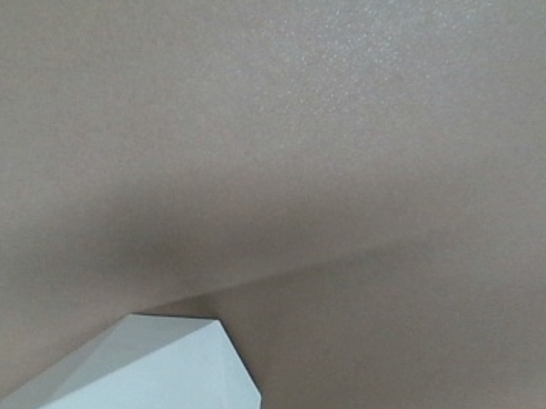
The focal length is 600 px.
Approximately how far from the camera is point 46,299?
20.2cm

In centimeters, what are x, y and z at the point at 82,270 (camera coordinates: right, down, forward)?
(-6.4, 2.2, 20.0)

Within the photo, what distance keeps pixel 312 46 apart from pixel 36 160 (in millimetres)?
96

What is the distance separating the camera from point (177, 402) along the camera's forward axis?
0.459 ft

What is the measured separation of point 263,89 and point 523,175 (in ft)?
0.288

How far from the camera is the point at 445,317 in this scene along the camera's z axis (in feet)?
0.647

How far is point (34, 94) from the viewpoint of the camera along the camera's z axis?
0.194m

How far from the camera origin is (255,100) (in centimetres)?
19.1

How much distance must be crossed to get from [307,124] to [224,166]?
3.0 centimetres

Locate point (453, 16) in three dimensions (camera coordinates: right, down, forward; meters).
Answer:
(0.055, -0.057, 0.185)

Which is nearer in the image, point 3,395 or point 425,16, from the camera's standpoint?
point 425,16

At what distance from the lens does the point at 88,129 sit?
7.65 inches

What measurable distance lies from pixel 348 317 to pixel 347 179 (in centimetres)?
4.7

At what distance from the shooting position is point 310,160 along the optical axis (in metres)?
0.193

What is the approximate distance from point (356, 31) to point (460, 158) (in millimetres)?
52

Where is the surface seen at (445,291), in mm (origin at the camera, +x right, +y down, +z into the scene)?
(58, 29, 196)

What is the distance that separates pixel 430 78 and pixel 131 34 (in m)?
0.094

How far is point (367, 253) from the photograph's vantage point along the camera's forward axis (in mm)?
196

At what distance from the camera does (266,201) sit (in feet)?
0.639
